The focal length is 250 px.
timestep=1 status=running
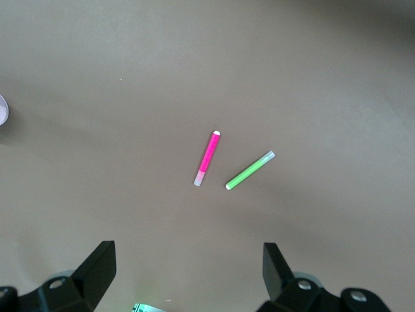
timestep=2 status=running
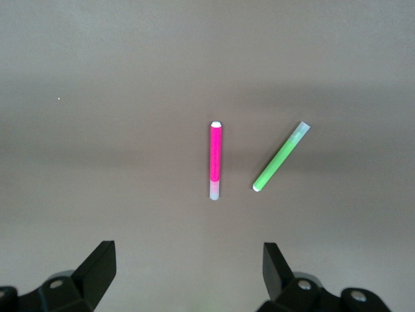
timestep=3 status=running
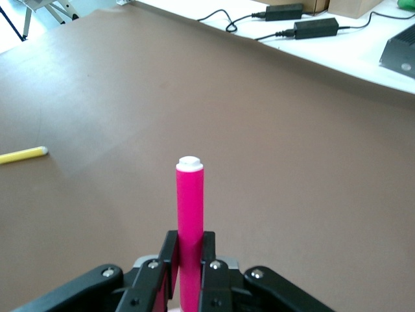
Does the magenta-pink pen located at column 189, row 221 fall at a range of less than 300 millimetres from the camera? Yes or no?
Yes
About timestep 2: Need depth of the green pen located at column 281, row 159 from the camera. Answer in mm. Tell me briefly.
389 millimetres from the camera.
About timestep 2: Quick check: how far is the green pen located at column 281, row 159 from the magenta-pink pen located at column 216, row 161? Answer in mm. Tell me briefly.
101 millimetres
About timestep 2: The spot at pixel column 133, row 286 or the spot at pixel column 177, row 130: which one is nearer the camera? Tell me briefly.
The closer one is the spot at pixel column 177, row 130.
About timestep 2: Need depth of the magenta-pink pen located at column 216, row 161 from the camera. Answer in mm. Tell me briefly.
I'd estimate 392 millimetres.
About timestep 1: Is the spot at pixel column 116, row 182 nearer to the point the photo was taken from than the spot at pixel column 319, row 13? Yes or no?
No
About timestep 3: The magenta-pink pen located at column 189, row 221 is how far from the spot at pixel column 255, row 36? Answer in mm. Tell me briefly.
Roughly 700 millimetres.
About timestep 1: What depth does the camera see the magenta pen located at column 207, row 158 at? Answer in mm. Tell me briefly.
Around 563 millimetres.
